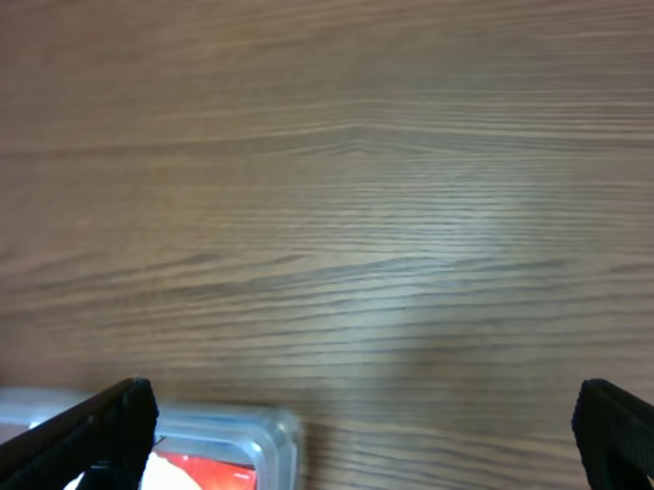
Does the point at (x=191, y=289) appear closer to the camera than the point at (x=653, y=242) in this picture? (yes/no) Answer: no
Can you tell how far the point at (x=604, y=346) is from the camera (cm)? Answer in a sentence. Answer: That's 28.5 cm.
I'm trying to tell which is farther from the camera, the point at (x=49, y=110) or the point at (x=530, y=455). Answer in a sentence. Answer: The point at (x=49, y=110) is more distant.
